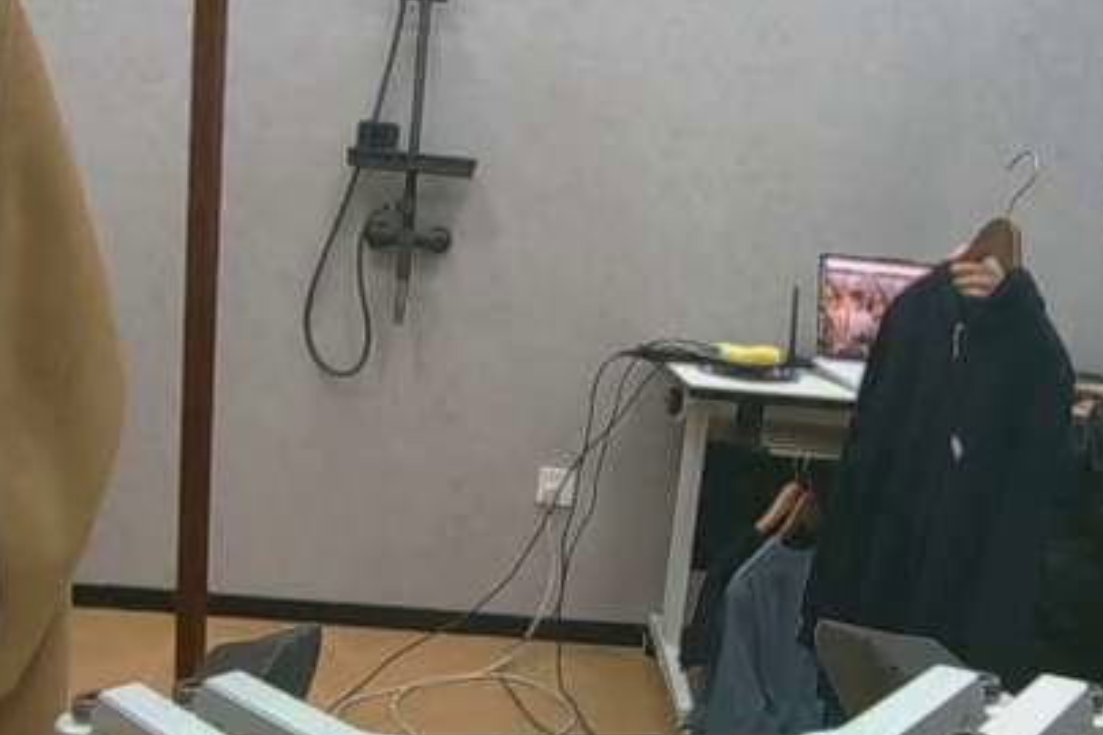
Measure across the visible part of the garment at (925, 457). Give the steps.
Physical size ≈ 28.8 cm
Edge pixels: (847, 444), (1059, 480)
Size in pixels = √((1059 - 847)² + (480 - 444)²) = 215 px
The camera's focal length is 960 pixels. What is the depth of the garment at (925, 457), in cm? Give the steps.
Depth = focal length · physical size / size in pixels = 960 · 28.8 / 215 = 128.6 cm
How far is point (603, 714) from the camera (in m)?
1.921
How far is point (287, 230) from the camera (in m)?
2.031
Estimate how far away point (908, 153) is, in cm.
206.6
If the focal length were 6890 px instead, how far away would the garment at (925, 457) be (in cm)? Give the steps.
Depth = focal length · physical size / size in pixels = 6890 · 28.8 / 215 = 922.9 cm
